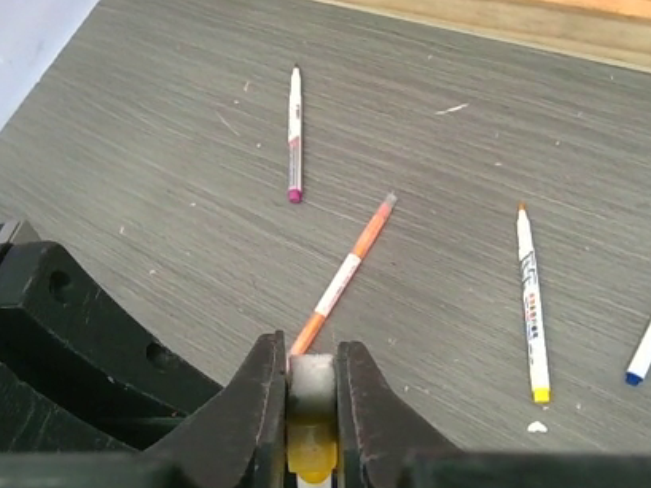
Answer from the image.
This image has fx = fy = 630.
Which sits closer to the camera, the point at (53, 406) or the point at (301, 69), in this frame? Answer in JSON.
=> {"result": "point at (53, 406)"}
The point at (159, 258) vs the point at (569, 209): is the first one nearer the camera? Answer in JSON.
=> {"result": false}
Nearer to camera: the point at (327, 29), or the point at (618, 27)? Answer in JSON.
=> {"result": "point at (618, 27)"}
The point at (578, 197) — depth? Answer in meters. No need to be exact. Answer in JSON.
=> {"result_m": 0.42}
